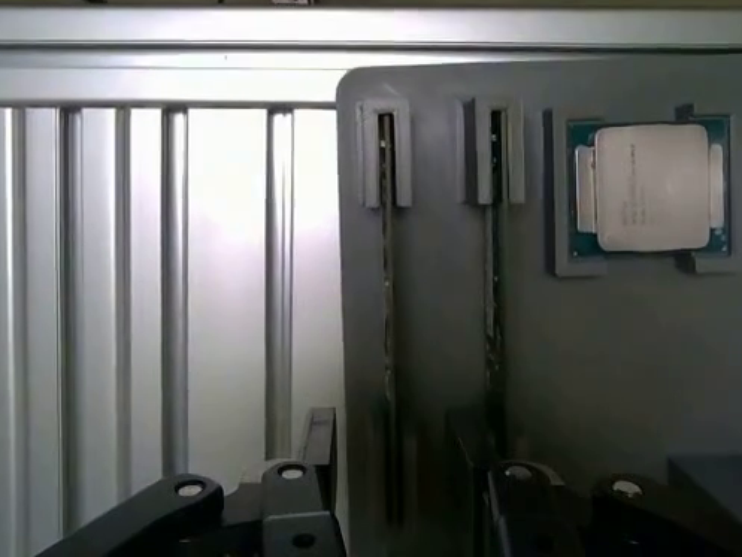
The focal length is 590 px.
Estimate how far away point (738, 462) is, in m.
0.205
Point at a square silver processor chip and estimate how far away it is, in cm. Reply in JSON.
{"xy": [653, 167], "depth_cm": 19.4}
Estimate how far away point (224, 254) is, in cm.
22.1
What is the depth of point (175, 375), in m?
0.224
